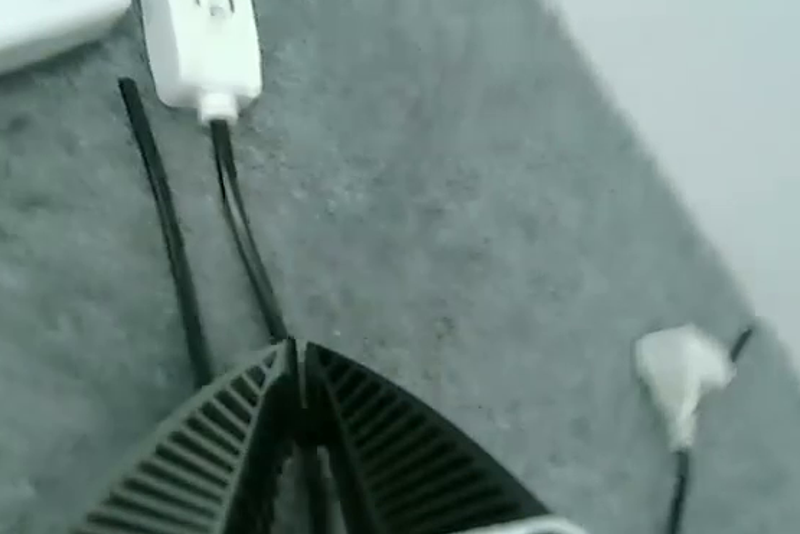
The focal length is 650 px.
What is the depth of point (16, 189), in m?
0.155
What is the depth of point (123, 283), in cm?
16.6
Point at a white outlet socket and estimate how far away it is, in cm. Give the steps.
Location: (198, 22)
Edge pixels: (145, 32), (255, 18)
Size in pixels = √((255 - 145)² + (32 - 18)²) = 111 px
Real size ≈ 3.2 cm
Depth = focal length · real size / size in pixels = 650 · 3.2 / 111 = 18.7 cm
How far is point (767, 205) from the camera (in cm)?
42.3
